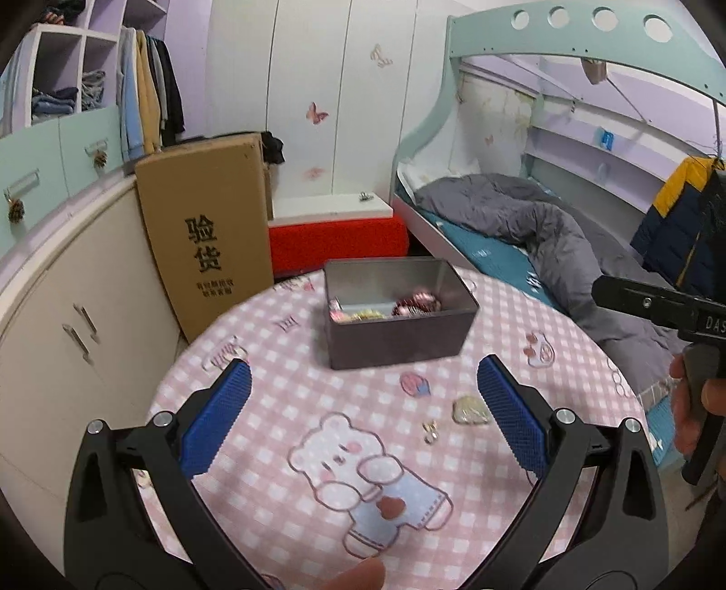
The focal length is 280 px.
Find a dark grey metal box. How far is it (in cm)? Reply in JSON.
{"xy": [399, 336], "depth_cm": 24.5}
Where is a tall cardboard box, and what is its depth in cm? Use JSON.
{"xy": [204, 227], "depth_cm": 82.1}
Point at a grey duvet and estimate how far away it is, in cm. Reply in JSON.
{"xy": [545, 227], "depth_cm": 99.5}
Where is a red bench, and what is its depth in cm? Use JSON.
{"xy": [336, 241], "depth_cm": 141.4}
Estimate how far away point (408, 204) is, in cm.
153.0
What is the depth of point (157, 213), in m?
0.722
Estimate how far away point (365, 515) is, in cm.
15.1
